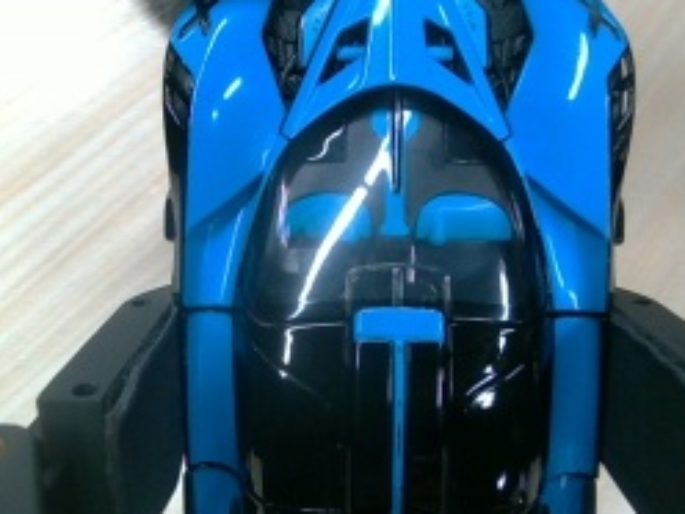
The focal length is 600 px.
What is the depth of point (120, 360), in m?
0.07
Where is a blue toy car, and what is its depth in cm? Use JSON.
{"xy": [401, 95], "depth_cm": 7.6}
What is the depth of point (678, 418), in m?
0.07
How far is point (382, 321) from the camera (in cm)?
7.0
